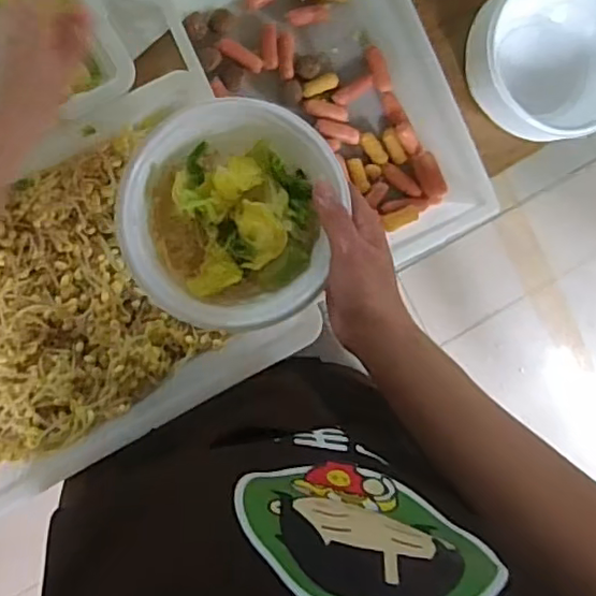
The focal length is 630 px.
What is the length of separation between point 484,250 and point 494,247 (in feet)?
0.086

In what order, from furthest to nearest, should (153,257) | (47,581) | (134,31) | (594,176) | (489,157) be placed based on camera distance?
(594,176) > (489,157) > (134,31) > (153,257) > (47,581)

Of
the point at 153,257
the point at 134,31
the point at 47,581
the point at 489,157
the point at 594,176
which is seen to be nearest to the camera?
the point at 47,581

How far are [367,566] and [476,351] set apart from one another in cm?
156.7

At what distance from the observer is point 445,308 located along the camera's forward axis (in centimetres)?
170.9

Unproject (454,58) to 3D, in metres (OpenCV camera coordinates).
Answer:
(0.182, -0.287, 0.725)

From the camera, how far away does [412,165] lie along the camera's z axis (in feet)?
2.312

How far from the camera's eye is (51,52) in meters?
0.343

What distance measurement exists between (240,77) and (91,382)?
344mm

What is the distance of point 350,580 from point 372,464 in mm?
105

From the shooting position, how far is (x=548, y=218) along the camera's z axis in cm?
167.0

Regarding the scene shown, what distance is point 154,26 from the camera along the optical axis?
631 mm

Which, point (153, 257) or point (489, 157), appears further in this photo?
point (489, 157)

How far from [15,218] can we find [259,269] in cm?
25.0

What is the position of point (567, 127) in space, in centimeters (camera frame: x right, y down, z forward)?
(27.9, -18.5, 66.6)

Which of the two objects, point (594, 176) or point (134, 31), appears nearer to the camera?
point (134, 31)

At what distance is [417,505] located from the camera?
0.344 m

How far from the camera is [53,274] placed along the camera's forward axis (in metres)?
0.589

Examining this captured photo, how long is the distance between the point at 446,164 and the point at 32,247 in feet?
1.428

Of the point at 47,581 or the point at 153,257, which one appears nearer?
the point at 47,581

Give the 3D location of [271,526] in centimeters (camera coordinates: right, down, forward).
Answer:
(-1.3, 9.0, 27.4)

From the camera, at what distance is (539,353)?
1798 mm

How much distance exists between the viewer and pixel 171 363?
649 mm
